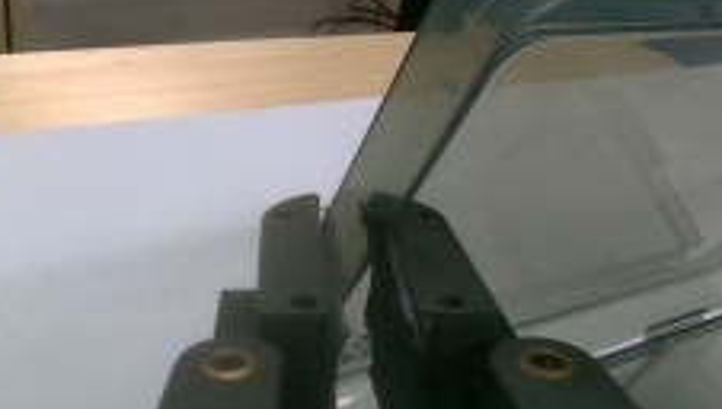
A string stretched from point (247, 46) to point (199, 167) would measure 165 mm.
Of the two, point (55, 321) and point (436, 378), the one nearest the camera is point (436, 378).
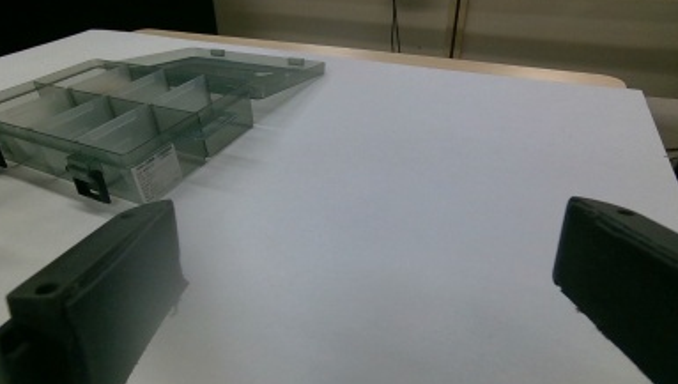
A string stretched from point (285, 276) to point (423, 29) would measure 1510 mm.
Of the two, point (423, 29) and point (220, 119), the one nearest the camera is point (220, 119).
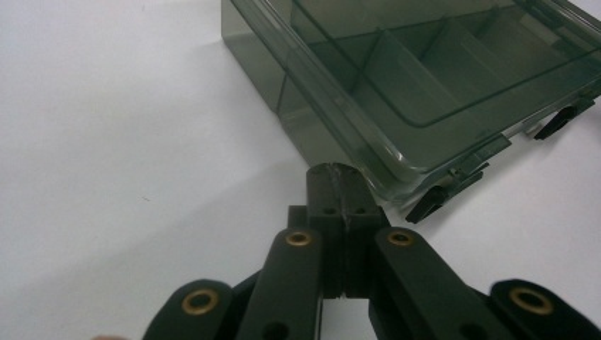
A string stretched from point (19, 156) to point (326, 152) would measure 110 mm.
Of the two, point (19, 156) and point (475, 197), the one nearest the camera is point (19, 156).
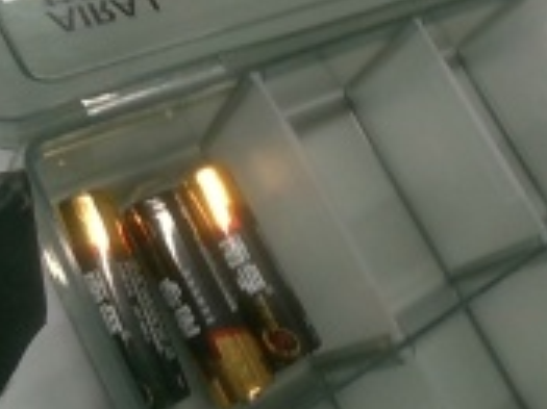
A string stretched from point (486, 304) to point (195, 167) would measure 85 mm.
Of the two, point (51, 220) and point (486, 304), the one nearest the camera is point (51, 220).
